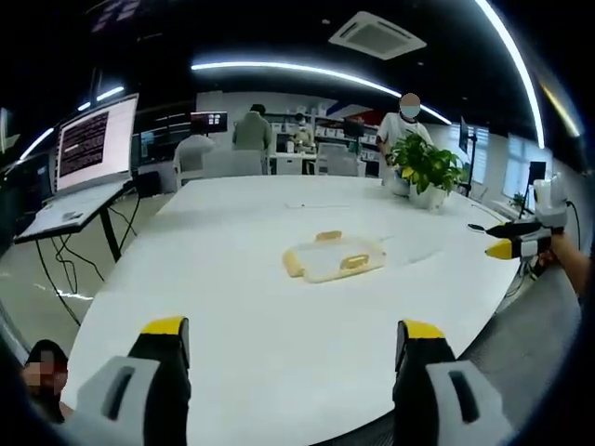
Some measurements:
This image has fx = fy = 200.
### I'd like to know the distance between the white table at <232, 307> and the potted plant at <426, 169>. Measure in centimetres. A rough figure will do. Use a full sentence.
The real-world distance between the white table at <232, 307> and the potted plant at <426, 169> is approximately 86 centimeters.

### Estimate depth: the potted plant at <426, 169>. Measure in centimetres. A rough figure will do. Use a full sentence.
The estimated depth of the potted plant at <426, 169> from the camera is 67 centimeters.

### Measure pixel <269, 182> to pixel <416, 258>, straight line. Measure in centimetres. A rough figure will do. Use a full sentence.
Pixel <269, 182> and pixel <416, 258> sit about 80 centimeters from each other.

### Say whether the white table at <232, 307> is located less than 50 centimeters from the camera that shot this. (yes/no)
yes

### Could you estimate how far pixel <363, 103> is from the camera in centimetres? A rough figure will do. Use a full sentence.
The range from the camera to pixel <363, 103> is 541 centimeters.

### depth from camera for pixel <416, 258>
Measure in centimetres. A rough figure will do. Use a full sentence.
Looking through the camera, pixel <416, 258> is about 38 centimeters away.

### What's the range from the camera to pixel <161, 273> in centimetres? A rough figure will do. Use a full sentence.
In camera coordinates, pixel <161, 273> has a depth of 29 centimeters.

